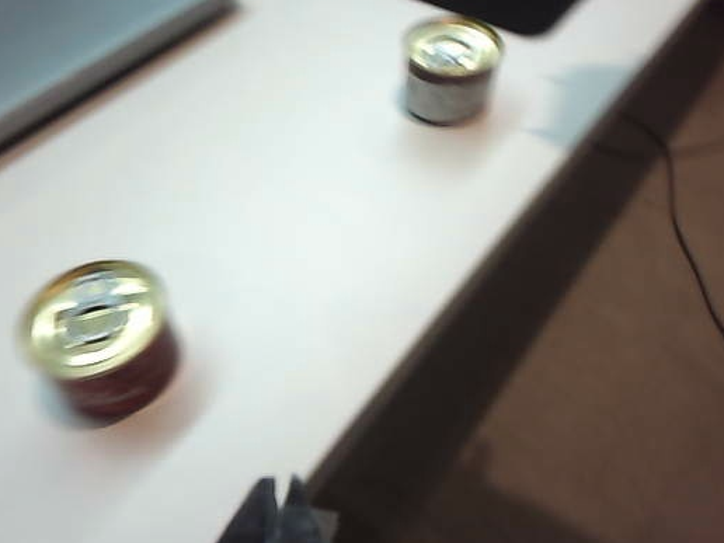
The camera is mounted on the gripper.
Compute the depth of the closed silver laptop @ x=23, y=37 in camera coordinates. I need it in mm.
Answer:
386 millimetres
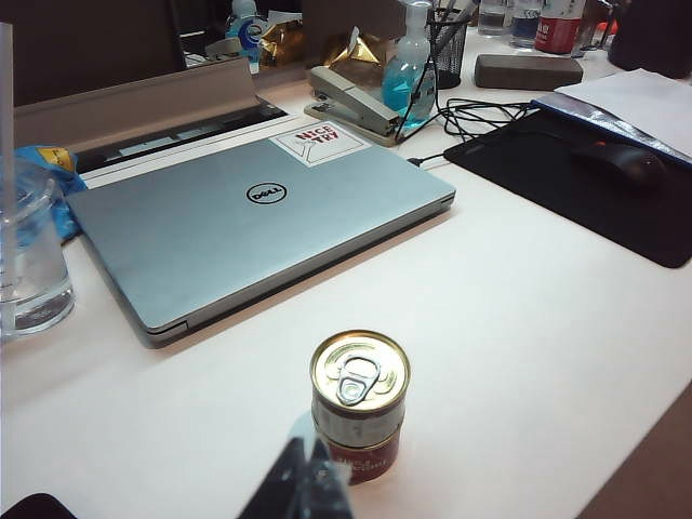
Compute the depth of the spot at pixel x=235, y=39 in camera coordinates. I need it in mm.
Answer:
815 millimetres
